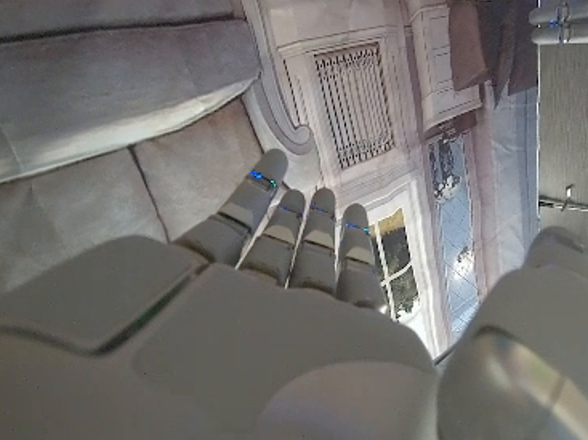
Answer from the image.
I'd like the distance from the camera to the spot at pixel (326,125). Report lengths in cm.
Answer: It's 60.6cm away.
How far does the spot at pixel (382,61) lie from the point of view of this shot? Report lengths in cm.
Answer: It's roughly 62.7cm from the lens.
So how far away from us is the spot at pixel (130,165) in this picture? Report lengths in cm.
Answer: It's roughly 48.2cm from the lens.
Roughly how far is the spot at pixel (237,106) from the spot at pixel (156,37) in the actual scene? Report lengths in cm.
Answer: Looks like 12.1cm.
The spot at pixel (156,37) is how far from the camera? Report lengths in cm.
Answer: Around 47.7cm.
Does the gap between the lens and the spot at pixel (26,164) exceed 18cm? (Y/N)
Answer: Y
